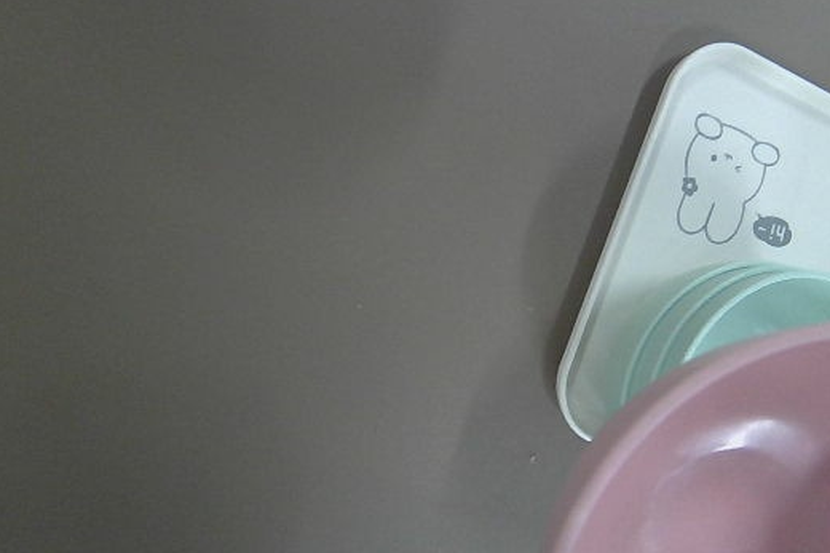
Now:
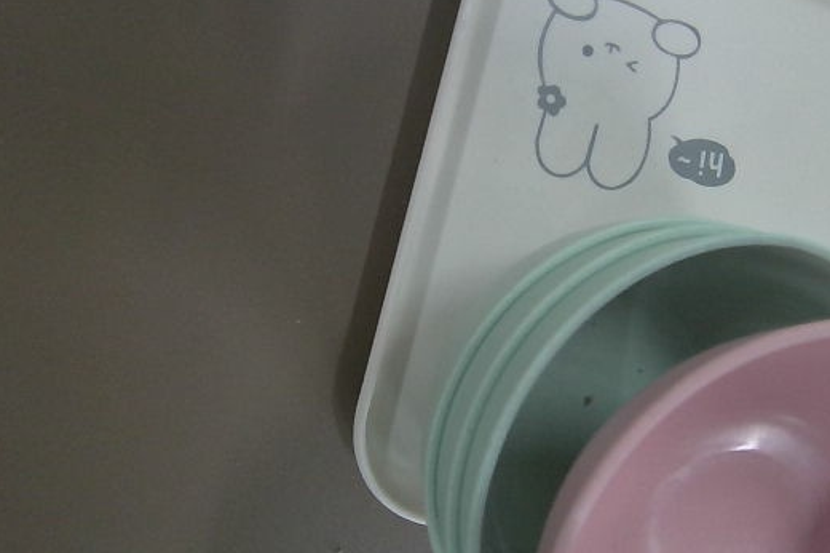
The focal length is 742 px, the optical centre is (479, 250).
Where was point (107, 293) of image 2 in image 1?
[435, 283]
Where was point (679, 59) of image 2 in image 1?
[765, 166]
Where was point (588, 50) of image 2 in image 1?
[714, 157]
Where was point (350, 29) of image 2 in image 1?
[583, 138]
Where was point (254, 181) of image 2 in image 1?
[520, 224]
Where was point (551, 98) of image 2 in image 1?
[689, 185]
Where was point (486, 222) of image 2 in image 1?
[644, 259]
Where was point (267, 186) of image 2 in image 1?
[527, 227]
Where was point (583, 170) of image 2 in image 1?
[702, 230]
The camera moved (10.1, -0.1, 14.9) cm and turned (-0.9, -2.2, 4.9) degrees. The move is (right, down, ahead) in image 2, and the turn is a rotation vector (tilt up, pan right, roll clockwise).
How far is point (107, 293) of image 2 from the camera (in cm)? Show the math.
Same point in image 1: (435, 283)
Lens distortion: small
Without the rotation = (435, 283) rotated by (0.9, 2.2, -4.9) degrees = (466, 274)
Disparity in x = 466 - 107 = 359 px
Pixels from centre = 466 - 479 = -13 px
Depth = (focal length * move right - pixels from centre * move ahead) / disparity = (742 * 10.1 - (-13) * 14.9) / 359 = (7494.2 - (-193.7)) / 359 = 7687.9 / 359 = 21.4 cm
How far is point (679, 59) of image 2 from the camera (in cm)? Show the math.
Same point in image 1: (765, 166)
Lens distortion: small
Without the rotation = (765, 166) rotated by (0.9, 2.2, -4.9) degrees = (790, 127)
Disparity in x = 790 - 679 = 111 px
Pixels from centre = 790 - 479 = 311 px
Depth = (focal length * move right - pixels from centre * move ahead) / disparity = (742 * 10.1 - 311 * 14.9) / 111 = (7494.2 - 4633.9) / 111 = 2860.3 / 111 = 25.8 cm
